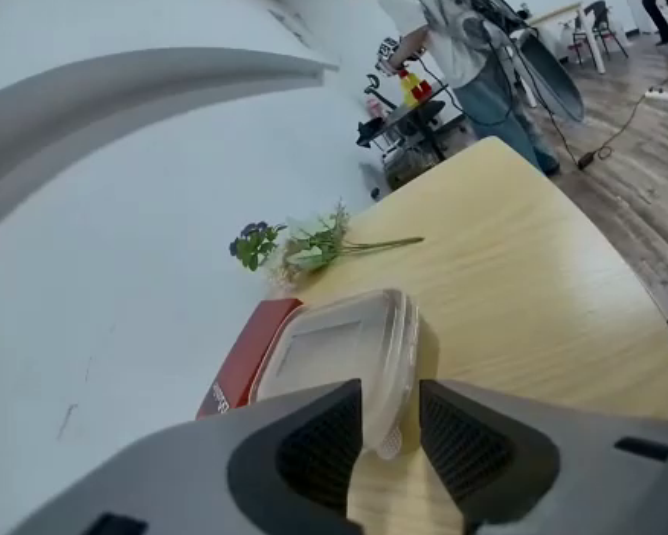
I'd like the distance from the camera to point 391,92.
Approximately 2180 millimeters.
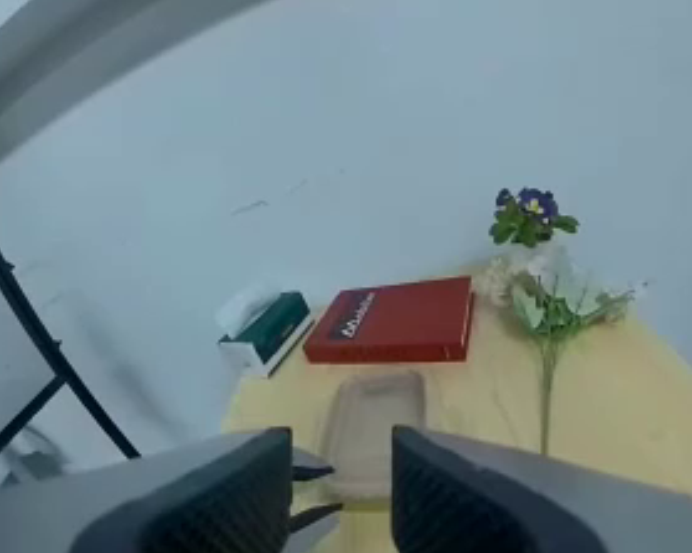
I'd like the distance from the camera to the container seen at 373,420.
Approximately 417 millimeters.
